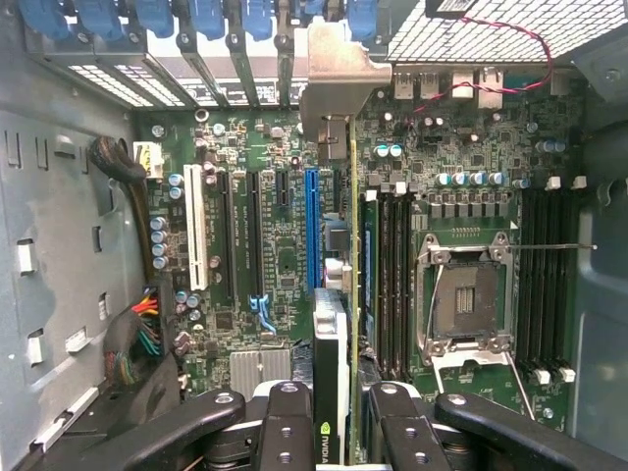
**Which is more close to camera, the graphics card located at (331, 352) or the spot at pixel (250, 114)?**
the graphics card located at (331, 352)

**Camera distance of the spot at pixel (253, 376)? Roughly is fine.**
about 29 centimeters

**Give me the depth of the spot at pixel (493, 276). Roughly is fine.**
about 30 centimeters

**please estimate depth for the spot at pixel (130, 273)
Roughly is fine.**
about 26 centimeters

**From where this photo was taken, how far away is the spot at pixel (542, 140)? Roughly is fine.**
about 29 centimeters

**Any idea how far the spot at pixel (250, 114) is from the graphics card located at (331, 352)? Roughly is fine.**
about 20 centimeters

